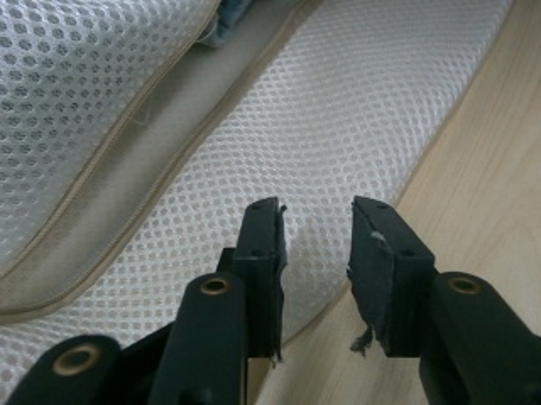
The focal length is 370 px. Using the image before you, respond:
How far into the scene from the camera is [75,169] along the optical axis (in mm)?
139

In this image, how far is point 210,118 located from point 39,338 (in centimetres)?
9.8

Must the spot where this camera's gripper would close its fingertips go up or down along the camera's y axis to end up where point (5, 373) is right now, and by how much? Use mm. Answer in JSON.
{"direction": "down", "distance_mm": 36}

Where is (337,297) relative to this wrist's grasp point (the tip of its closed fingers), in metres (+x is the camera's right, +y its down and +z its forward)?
(0.007, 0.024, 0.009)

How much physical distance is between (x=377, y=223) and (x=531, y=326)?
0.072 meters

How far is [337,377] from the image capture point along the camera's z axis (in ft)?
0.368

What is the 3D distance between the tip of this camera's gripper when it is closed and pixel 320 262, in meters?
0.017

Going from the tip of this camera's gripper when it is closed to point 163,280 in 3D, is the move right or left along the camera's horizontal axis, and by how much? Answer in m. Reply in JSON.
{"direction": "left", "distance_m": 0.048}

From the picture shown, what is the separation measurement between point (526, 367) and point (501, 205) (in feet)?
0.318

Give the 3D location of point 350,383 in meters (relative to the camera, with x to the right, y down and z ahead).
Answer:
(0.025, 0.056, 0.111)

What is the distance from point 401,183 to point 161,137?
0.320 feet

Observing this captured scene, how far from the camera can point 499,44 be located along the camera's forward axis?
15.9 cm

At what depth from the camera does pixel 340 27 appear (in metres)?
0.166

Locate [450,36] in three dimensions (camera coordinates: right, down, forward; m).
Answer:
(0.080, -0.074, 0.159)

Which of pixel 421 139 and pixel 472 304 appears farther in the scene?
pixel 421 139

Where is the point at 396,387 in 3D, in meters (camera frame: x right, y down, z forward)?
(0.038, 0.056, 0.109)

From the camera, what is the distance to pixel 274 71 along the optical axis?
0.161 metres

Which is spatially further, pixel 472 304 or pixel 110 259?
pixel 110 259

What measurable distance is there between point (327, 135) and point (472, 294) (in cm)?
9.3

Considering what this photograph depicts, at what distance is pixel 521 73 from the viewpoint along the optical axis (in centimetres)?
15.1

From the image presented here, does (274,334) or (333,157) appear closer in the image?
(274,334)

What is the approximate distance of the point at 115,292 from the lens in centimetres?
11.9

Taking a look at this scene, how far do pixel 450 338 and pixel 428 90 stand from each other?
12.1 cm

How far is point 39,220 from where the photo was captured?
0.445ft

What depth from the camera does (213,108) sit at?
157mm
